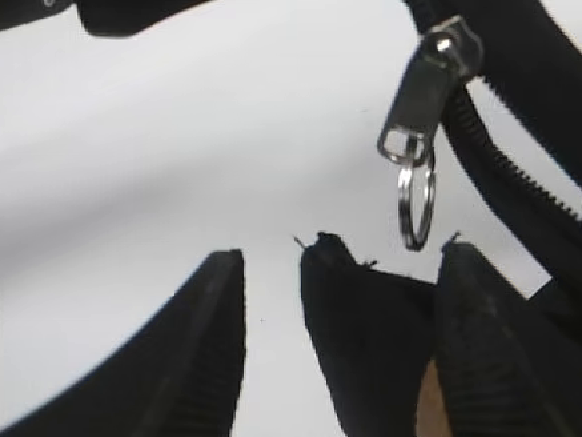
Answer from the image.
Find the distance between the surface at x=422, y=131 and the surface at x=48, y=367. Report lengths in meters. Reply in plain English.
Going straight from the surface at x=422, y=131 to the surface at x=48, y=367 covers 0.317 meters.
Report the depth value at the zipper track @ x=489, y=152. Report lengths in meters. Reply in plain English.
The zipper track @ x=489, y=152 lies at roughly 0.127 meters from the camera.
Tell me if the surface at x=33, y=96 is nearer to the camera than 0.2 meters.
no
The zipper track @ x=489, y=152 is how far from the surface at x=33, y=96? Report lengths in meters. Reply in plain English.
Measured in 3D, the distance from the surface at x=33, y=96 to the zipper track @ x=489, y=152 is 0.427 meters.
